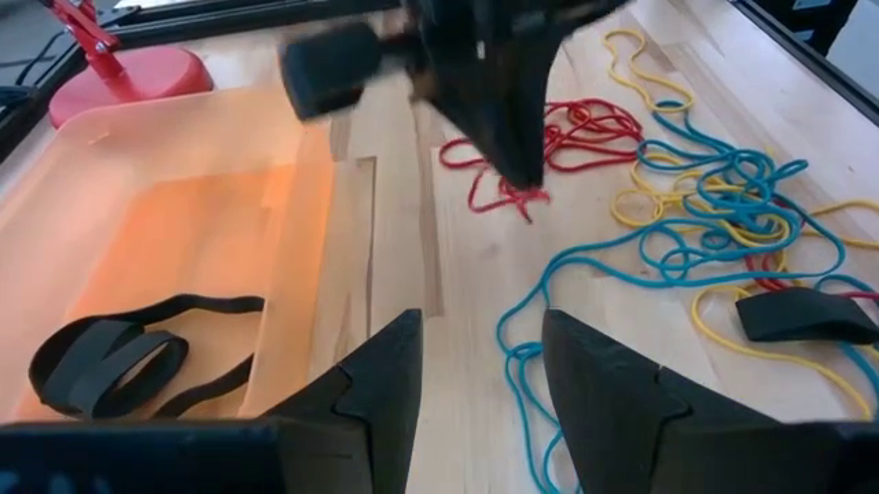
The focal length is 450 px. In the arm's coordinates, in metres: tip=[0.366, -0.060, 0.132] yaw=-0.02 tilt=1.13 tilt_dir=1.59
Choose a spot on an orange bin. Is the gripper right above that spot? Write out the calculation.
Orange bin: pixel (166, 205)
Going straight down, the gripper lands at: (490, 485)
Gap right in the picture ≈ -0.237 m
Gap up in the picture ≈ 0.202 m
Picture right, in the arm's axes = (cos(yaw), sin(yaw)) = (cos(-0.02), sin(-0.02)) = (1.000, -0.020)
Picture up, in the arm's axes = (-sin(yaw), cos(yaw)) = (0.020, 1.000)
Move = gap right × picture right + gap up × picture up = -0.237 × (1.000, -0.020) + 0.202 × (0.020, 1.000) = (-0.233, 0.207) m
Goal = tip + move = (0.366, -0.060) + (-0.233, 0.207) = (0.133, 0.147) m
Length of the move = √((-0.233)² + 0.207²) = 0.312 m
Lined up (within 0.02 m)? 0.312 ≥ 0.02, so no
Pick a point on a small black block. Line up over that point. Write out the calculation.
Small black block: pixel (791, 314)
Going straight down, the gripper lands at: (490, 485)
Gap right in the picture ≈ 0.147 m
Gap up in the picture ≈ 0.062 m
Picture right, in the arm's axes = (cos(yaw), sin(yaw)) = (cos(-0.02), sin(-0.02)) = (1.000, -0.020)
Picture up, in the arm's axes = (-sin(yaw), cos(yaw)) = (0.020, 1.000)
Move = gap right × picture right + gap up × picture up = 0.147 × (1.000, -0.020) + 0.062 × (0.020, 1.000) = (0.148, 0.059) m
Goal = tip + move = (0.366, -0.060) + (0.148, 0.059) = (0.514, -0.001) m
Length of the move = √(0.148² + 0.059²) = 0.159 m
Already lined up (within 0.02 m)? 0.159 ≥ 0.02, so no
